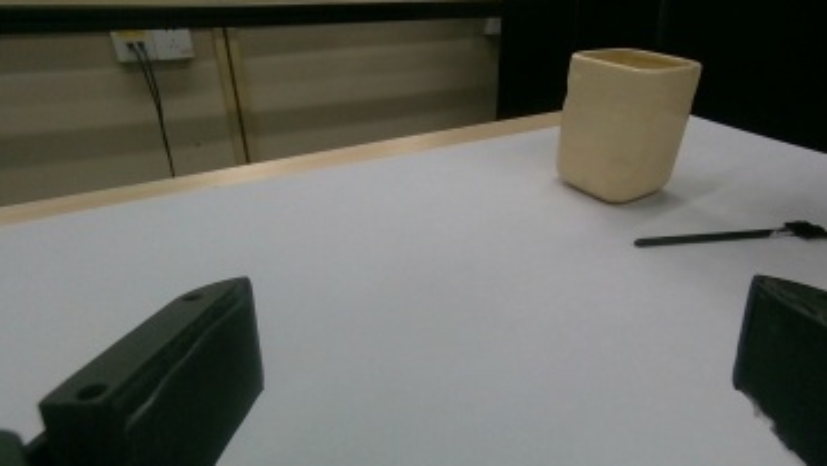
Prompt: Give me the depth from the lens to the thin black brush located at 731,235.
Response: 37.4 centimeters

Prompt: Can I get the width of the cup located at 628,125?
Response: 10.1 centimeters

